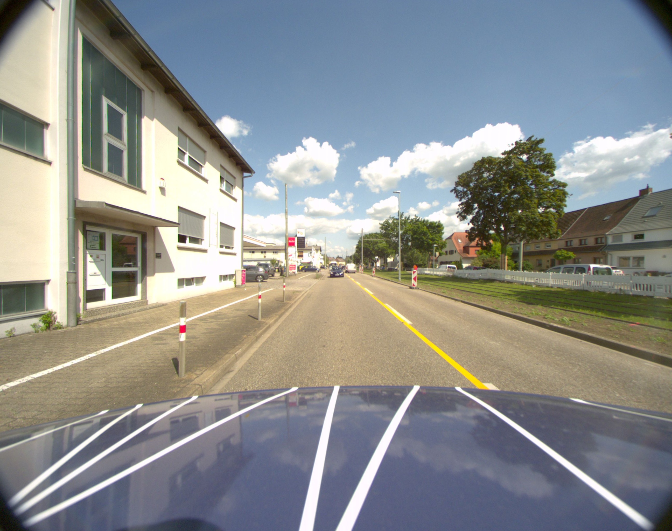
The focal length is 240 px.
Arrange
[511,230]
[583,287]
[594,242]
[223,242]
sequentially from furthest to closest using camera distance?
[594,242]
[511,230]
[583,287]
[223,242]

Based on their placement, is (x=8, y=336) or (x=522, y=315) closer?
(x=8, y=336)

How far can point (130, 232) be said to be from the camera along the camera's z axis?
22.5 ft

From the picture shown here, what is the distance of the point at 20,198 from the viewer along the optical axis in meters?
4.42

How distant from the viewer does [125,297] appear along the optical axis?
24.4ft

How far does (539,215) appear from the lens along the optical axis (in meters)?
20.5

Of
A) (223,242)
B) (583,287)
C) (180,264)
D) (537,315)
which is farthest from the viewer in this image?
(583,287)

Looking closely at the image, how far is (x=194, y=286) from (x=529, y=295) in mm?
17392

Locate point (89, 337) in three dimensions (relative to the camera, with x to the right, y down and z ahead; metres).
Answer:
(-5.16, 1.44, 4.91)

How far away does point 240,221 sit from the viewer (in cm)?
1466

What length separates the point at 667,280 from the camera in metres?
10.6

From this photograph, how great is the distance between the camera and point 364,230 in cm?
5421

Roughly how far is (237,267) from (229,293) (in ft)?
7.54

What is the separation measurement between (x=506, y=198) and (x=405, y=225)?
1318 inches

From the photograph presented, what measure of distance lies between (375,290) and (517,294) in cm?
806

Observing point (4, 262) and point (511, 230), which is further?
point (511, 230)

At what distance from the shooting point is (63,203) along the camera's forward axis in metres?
4.87

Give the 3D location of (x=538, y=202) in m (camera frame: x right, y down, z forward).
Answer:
(16.34, -5.31, 19.22)

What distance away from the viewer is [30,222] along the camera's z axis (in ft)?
15.0

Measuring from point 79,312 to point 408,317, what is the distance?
844 centimetres

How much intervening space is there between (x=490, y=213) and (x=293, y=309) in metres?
23.1

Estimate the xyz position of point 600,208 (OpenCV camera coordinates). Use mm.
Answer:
(37228, -8413, 33406)

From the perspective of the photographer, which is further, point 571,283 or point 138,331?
point 571,283
